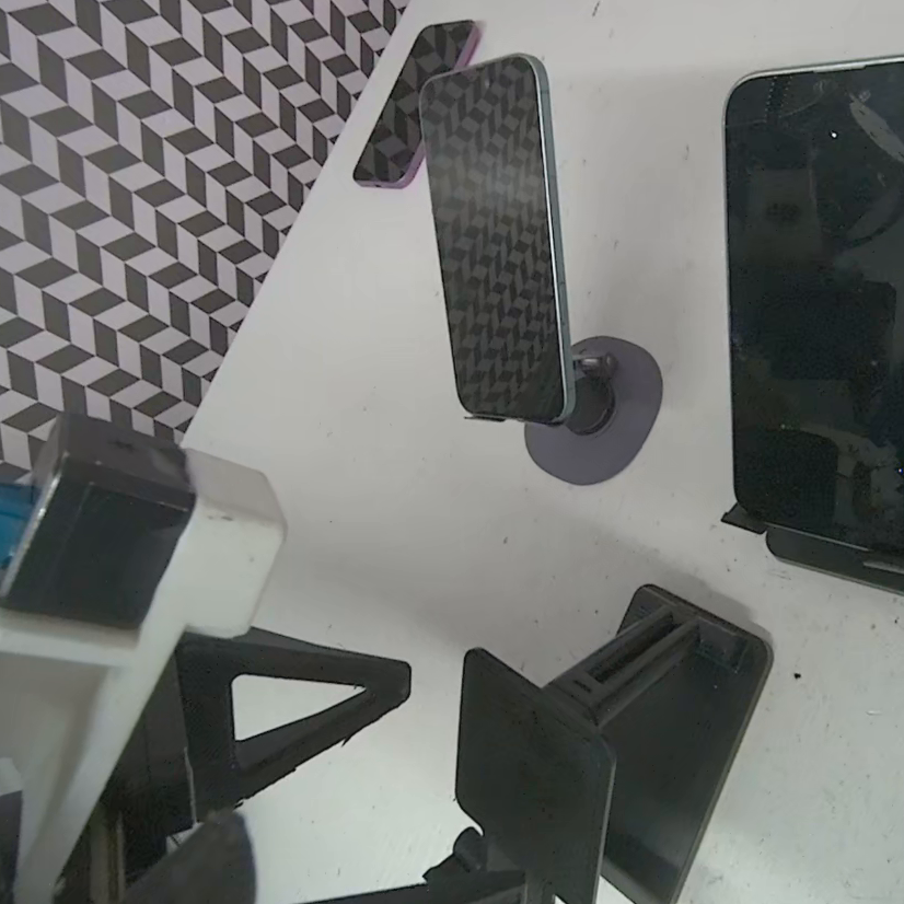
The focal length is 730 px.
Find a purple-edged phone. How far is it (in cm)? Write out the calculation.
Location: (444, 46)
Edges: (377, 187), (456, 22)
Size in the image = √((456 - 377)² + (187 - 22)²) = 183 px
Physical size ≈ 15.2 cm
Distance = focal length × physical size / size in the image = 730 × 15.2 / 183 = 60.6 cm
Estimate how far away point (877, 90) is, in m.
0.196
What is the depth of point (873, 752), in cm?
28.2
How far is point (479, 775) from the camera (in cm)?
26.3
